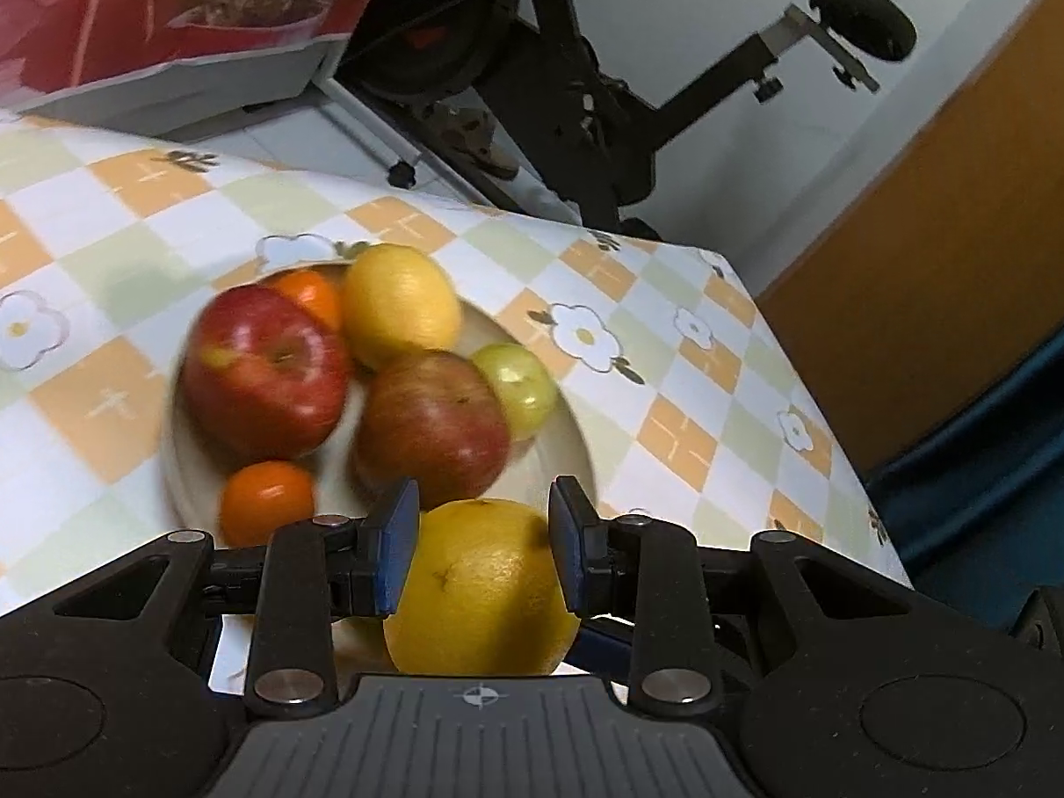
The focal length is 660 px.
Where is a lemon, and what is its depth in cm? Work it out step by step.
Pixel: (400, 301)
Opposite edges: (342, 316), (451, 286)
Apparent size = sqrt((451 - 342)**2 + (316 - 286)**2) = 113 px
True size ~ 5.1 cm
Distance from the camera = focal length * true size / apparent size = 660 * 5.1 / 113 = 29.8 cm
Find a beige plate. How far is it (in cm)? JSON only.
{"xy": [195, 463], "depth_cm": 22.7}
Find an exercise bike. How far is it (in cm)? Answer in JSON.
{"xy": [444, 26], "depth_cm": 118.0}
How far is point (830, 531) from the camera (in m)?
0.41
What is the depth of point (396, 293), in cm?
28.7
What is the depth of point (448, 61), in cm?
122.1
